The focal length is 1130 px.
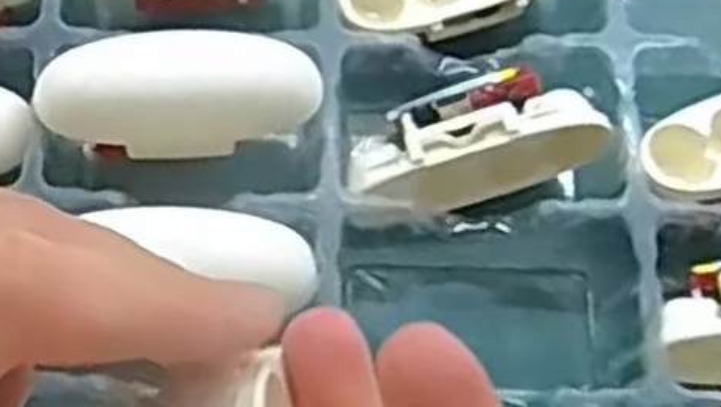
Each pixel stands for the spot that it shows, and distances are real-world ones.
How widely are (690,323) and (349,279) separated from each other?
79mm

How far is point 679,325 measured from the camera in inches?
10.56

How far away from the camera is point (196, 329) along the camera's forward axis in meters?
0.14

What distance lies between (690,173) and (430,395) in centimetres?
15.1

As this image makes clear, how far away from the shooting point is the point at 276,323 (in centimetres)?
15.2

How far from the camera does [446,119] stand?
278 millimetres

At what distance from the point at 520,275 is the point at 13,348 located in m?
0.18

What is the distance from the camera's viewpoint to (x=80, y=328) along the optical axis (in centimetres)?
13.1

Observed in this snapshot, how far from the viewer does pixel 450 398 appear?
0.15 meters

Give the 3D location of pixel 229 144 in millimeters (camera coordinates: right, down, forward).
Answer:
(-32, -15, 274)

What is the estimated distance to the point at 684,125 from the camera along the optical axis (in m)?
0.28

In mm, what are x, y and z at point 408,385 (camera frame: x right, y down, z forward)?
(6, 23, 146)

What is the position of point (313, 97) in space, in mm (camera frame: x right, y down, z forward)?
(-11, -26, 272)

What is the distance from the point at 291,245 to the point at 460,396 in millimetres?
120

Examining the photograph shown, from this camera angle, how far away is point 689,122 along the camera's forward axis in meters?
0.28

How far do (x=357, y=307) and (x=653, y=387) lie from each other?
72 mm

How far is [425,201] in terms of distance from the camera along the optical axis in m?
0.28

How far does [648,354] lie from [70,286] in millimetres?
162
